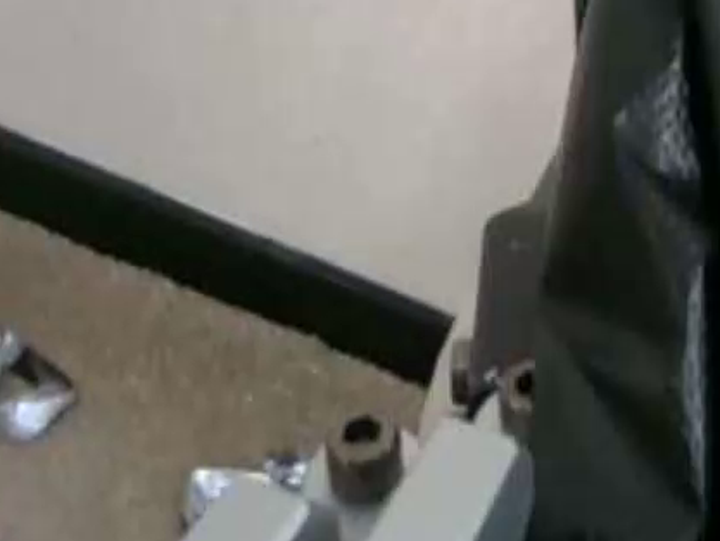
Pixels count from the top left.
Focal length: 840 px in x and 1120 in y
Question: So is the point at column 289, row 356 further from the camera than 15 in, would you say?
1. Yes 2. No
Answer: 1

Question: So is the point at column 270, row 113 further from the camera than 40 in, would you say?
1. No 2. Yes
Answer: 1

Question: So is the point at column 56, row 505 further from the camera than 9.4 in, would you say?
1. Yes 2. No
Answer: 1

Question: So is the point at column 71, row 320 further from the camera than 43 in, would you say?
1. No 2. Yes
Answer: 1

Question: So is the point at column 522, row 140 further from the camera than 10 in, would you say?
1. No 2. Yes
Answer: 2

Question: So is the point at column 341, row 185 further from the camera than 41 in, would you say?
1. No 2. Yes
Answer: 1

